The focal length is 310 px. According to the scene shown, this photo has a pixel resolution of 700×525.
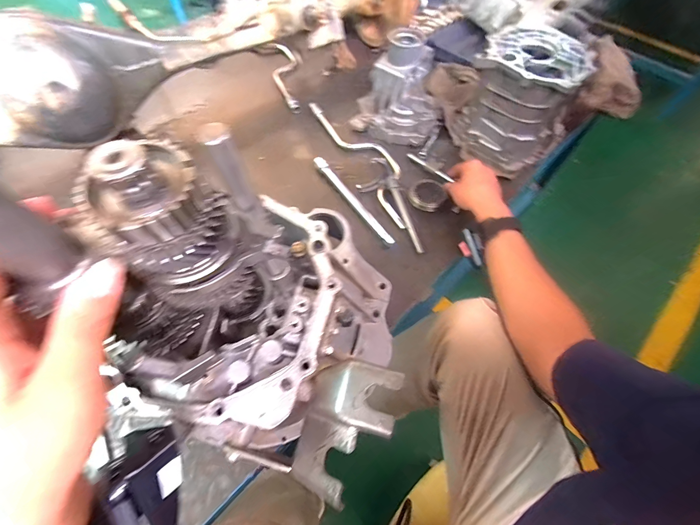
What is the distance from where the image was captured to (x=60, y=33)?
482 mm

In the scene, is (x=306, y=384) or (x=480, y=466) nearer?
(x=306, y=384)

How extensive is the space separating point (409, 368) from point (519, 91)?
1.663 ft

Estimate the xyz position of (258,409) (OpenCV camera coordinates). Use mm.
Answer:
(-72, 116, 243)

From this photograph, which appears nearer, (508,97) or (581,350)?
(581,350)

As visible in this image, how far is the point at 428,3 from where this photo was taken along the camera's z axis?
2.862 ft

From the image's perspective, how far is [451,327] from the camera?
460mm

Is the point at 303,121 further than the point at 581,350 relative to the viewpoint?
Yes

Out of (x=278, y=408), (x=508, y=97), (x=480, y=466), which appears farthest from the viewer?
(x=508, y=97)

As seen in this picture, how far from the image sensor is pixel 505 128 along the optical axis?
0.586 meters

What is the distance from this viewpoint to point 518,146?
0.596 m

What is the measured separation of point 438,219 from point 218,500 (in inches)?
20.91

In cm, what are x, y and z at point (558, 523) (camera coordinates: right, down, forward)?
(19.9, 24.9, 29.4)

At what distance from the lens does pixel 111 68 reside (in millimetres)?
545

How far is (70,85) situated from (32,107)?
6.4 centimetres

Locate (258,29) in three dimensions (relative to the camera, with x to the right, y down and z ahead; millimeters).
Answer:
(-188, -478, 631)

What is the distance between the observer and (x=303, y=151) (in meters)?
0.677

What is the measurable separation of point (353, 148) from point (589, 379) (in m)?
0.556

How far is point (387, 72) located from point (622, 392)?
0.622 metres

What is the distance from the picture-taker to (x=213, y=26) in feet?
1.986

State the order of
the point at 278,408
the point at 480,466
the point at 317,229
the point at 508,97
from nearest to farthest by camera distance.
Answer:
the point at 278,408 → the point at 317,229 → the point at 480,466 → the point at 508,97

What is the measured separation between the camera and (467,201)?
0.515m

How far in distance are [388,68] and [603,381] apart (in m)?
0.618
